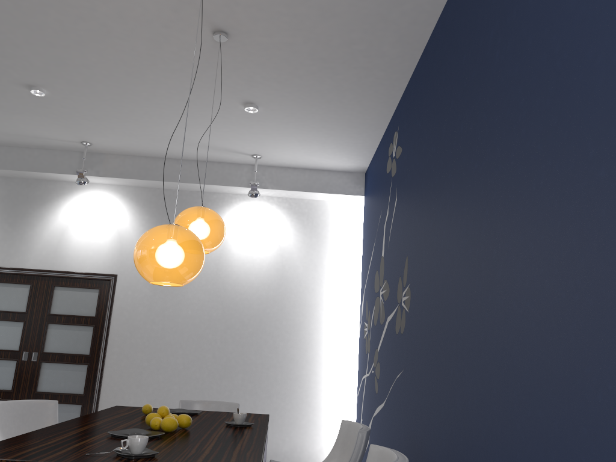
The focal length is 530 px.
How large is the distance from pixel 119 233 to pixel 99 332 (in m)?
1.22

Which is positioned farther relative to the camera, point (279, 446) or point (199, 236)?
point (279, 446)

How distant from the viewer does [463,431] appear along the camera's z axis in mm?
2600

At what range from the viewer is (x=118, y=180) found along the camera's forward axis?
661cm

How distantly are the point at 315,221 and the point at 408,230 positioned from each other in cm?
284

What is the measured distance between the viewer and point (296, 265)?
668cm

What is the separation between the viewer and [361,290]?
6328mm

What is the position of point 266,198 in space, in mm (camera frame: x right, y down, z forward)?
(-538, -422, 6864)

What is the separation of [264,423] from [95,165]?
4.40 metres

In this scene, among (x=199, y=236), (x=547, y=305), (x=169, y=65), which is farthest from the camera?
(x=169, y=65)

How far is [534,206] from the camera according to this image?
6.62ft

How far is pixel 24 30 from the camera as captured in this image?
160 inches

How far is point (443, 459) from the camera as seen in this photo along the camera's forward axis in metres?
2.87

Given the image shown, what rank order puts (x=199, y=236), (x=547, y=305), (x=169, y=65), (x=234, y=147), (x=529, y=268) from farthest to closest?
(x=234, y=147) → (x=169, y=65) → (x=199, y=236) → (x=529, y=268) → (x=547, y=305)

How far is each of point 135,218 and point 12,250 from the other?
1512 mm

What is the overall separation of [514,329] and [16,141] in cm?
619

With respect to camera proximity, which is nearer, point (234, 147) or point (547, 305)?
point (547, 305)

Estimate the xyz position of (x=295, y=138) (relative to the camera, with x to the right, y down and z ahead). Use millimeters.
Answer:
(-133, -1001, 5748)

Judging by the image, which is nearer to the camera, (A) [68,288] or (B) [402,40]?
(B) [402,40]

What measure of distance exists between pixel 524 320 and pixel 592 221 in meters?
0.55

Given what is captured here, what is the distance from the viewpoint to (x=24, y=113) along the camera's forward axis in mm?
5545

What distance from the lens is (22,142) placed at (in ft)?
20.8

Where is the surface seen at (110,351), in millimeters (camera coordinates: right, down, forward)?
(-2338, 1424, 6331)
